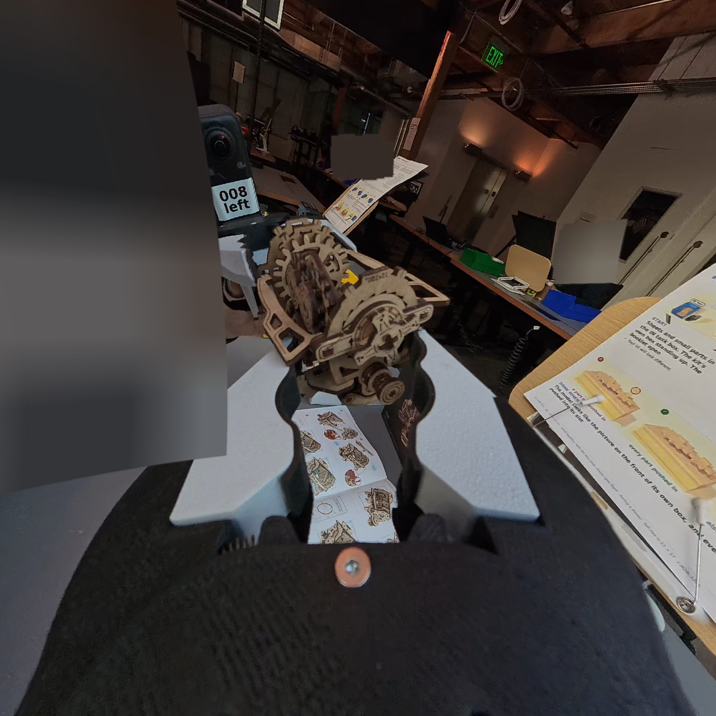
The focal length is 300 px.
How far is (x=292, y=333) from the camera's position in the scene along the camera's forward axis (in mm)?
122

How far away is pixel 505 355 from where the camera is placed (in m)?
3.01

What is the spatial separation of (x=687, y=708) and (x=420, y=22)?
19.769 feet

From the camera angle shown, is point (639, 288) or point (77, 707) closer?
point (77, 707)

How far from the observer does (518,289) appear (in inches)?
84.07

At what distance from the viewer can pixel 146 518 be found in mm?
61

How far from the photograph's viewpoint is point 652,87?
3.51 metres

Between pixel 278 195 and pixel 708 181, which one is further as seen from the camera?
pixel 708 181

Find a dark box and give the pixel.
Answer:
(407, 426)

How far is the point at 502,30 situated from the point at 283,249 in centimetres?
640.5

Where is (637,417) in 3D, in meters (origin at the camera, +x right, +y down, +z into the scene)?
(0.321, 0.069, 0.344)

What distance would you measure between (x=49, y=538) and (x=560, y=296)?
7.590 ft

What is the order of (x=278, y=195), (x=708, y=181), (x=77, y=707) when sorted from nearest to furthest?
(x=77, y=707) → (x=278, y=195) → (x=708, y=181)

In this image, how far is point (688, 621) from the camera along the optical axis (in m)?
0.27

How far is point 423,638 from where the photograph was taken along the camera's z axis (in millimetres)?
43

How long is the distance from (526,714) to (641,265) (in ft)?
17.10

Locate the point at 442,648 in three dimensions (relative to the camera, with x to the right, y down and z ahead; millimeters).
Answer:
(12, 40, 42)

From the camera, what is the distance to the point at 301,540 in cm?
33.4

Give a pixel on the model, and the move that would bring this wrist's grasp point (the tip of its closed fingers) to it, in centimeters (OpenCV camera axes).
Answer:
(348,321), offset (-0.2, 0.0, -4.0)
